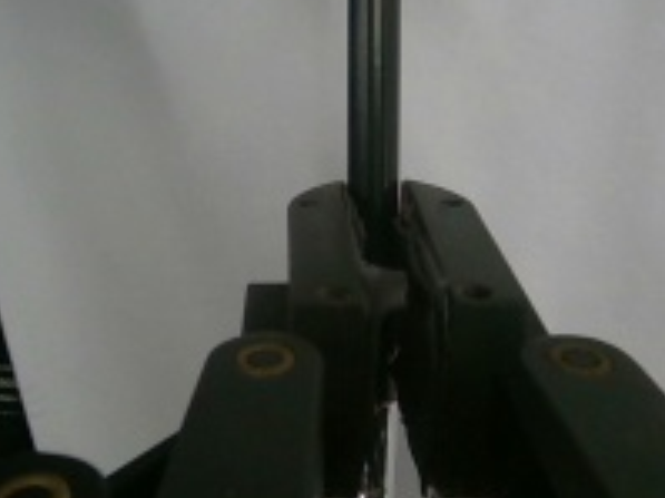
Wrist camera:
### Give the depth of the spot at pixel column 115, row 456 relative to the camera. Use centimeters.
18 centimeters.

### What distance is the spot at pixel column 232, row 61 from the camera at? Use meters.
0.18 meters.

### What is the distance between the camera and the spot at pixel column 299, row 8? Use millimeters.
178 millimeters.

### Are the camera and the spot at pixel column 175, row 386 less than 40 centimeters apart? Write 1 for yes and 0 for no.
1

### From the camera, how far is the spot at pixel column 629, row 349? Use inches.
6 inches.

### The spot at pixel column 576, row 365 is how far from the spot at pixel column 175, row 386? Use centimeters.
12 centimeters.

